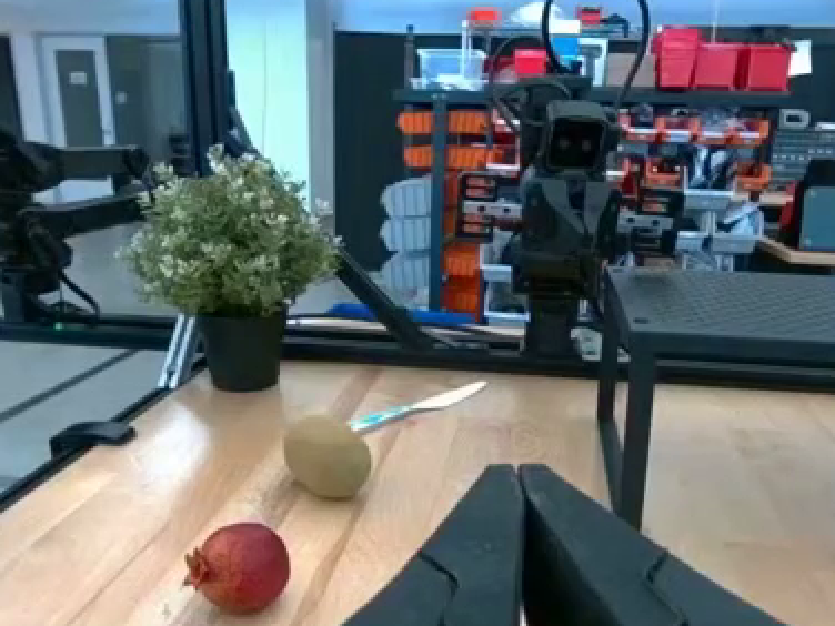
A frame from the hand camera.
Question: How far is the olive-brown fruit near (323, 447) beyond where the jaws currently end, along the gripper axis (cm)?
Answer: Close to 34.1 centimetres.

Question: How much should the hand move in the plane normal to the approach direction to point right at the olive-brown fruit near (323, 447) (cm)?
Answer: The gripper should go 9.2 centimetres to the left and 16.4 centimetres down.

